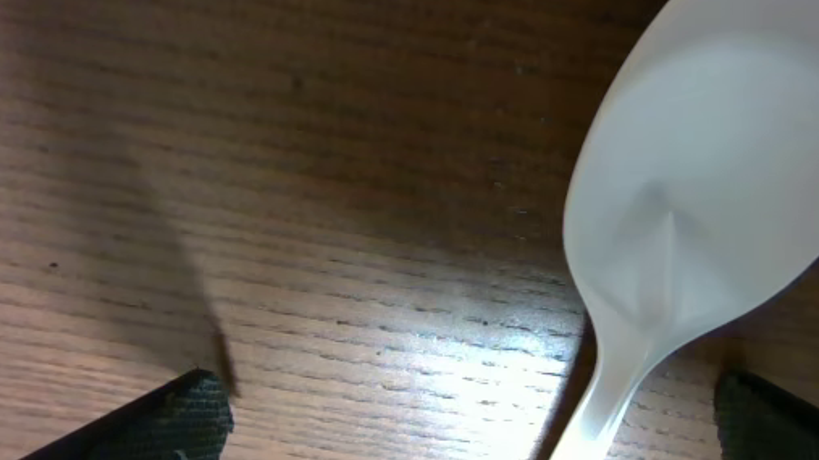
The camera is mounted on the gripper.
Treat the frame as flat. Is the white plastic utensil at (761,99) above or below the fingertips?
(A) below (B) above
(B)
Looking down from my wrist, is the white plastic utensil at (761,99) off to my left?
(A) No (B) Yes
(A)
